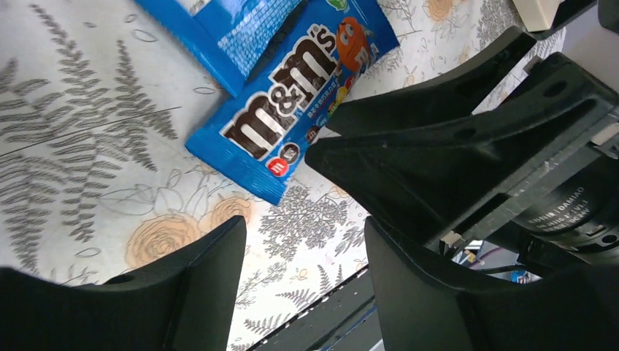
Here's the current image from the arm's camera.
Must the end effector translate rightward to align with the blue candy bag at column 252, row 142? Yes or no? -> No
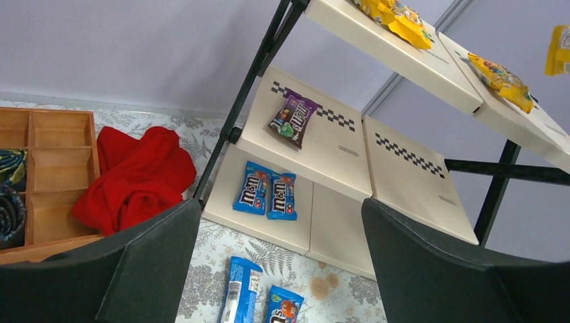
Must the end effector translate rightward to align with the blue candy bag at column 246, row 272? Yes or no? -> No
